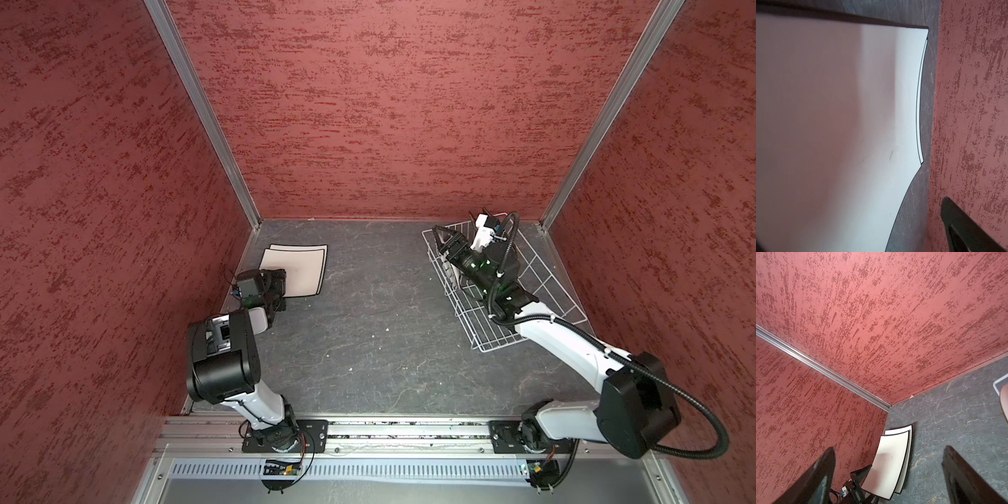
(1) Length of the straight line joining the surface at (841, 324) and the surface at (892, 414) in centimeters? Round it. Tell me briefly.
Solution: That's roughly 51 centimetres.
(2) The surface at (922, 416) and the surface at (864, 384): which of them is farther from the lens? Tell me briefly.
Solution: The surface at (864, 384) lies farther out.
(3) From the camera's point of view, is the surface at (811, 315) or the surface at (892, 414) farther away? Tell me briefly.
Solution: The surface at (892, 414), I'd say.
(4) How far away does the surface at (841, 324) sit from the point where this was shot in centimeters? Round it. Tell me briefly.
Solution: Approximately 52 centimetres.
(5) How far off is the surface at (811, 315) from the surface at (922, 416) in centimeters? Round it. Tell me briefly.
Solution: Approximately 56 centimetres.
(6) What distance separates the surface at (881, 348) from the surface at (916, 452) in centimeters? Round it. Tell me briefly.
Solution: It comes to 38 centimetres.
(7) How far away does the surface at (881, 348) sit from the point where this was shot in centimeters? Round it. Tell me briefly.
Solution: Estimated at 55 centimetres.
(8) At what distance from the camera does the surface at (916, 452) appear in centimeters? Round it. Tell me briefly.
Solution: Looks like 51 centimetres.
